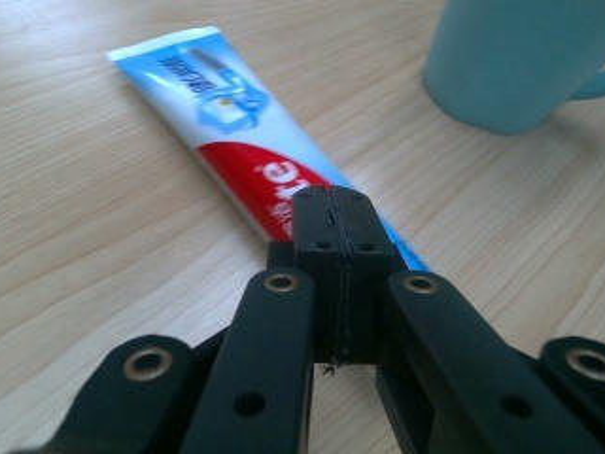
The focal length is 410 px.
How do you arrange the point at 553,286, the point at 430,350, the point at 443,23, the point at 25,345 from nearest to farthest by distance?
the point at 430,350 → the point at 25,345 → the point at 553,286 → the point at 443,23

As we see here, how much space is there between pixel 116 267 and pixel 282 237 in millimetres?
65

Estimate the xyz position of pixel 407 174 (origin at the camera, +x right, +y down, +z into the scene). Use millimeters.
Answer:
(50, -25, 195)

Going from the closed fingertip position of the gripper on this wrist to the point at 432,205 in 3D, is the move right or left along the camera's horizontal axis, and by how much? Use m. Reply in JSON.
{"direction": "right", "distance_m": 0.050}

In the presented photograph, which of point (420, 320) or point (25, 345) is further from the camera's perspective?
point (25, 345)

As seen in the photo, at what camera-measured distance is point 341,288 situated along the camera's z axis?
8.7cm

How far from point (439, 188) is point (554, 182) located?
0.063 meters

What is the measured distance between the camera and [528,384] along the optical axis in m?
0.054

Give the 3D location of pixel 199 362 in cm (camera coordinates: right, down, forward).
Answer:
(-1.7, 2.2, 6.6)

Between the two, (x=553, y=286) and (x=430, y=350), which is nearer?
(x=430, y=350)

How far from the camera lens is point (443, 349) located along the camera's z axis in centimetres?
6.1

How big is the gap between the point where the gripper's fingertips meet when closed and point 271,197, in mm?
41

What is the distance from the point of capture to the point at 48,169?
0.557ft

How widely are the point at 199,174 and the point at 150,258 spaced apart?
4.3 cm

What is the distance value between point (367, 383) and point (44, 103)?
185 mm

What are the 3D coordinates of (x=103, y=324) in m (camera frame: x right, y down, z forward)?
(-0.070, 0.034, 0.143)

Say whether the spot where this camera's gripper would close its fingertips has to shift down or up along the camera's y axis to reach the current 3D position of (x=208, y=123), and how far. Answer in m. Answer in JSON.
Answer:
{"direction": "up", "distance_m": 0.043}

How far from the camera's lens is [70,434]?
1.94 inches

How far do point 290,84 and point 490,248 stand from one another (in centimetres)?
12.7

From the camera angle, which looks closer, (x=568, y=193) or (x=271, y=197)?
(x=271, y=197)

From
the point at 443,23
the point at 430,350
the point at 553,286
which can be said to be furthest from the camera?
the point at 443,23

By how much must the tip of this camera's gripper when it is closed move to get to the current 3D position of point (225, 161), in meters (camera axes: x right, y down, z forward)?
(-0.038, -0.027, 0.044)

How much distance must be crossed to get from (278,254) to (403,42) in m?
0.199

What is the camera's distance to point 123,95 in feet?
0.640

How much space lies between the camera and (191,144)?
0.547 ft

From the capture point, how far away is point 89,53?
0.673 ft

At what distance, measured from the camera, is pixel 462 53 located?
191 mm
